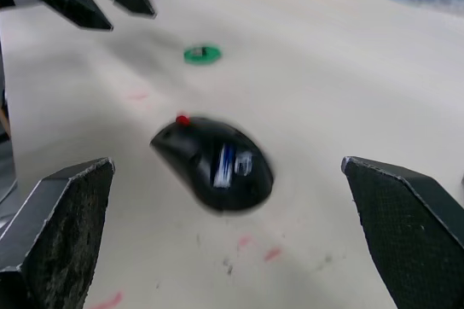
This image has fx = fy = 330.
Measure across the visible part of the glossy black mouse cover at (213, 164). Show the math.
Actual size ≈ 5.8 cm
Edge pixels: (189, 186), (246, 136)
Size in the image = √((246 - 189)² + (186 - 136)²) = 76 px
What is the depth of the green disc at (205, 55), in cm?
41.0
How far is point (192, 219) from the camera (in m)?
0.224
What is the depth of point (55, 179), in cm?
7.3
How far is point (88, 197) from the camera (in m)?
0.081
